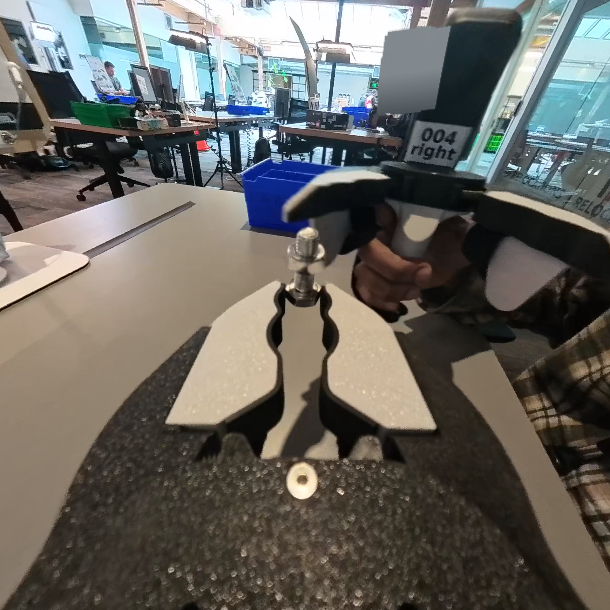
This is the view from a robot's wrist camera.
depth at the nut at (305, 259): 111 mm
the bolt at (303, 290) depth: 124 mm
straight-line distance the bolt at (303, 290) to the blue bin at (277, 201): 425 mm
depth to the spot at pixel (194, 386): 72 mm
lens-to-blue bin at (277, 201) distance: 499 mm
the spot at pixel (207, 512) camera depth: 45 mm
